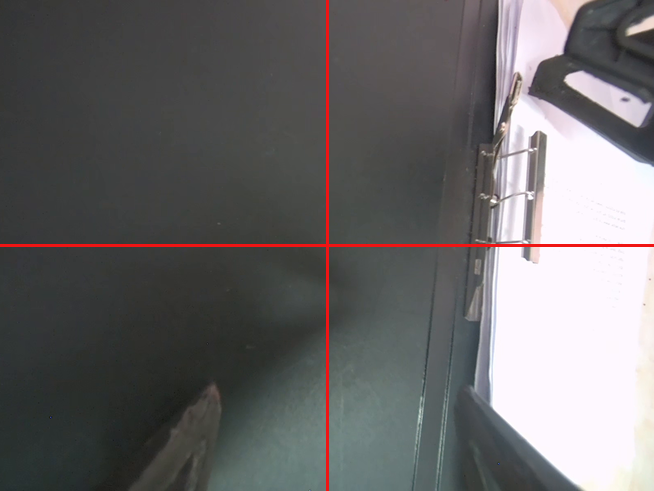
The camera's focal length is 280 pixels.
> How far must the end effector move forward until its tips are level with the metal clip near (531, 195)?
0.085 m
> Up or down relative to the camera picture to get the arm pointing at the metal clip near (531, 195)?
Up
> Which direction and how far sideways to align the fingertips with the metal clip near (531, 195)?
0.111 m right
